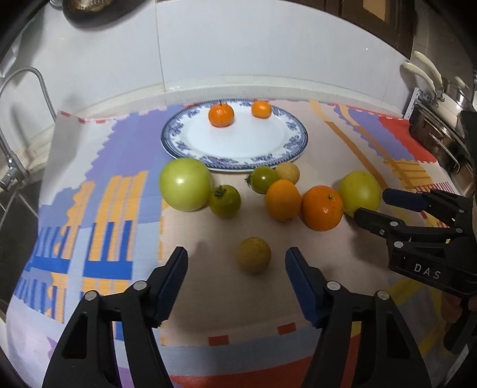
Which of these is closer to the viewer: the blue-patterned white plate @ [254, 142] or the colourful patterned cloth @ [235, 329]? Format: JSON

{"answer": "colourful patterned cloth"}

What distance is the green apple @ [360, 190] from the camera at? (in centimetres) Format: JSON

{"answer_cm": 14.5}

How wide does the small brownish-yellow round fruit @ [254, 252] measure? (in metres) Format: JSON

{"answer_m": 0.026}

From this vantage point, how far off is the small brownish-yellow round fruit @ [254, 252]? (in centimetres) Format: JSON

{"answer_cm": 12.8}

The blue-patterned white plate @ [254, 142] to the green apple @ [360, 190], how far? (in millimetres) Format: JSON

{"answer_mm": 157}

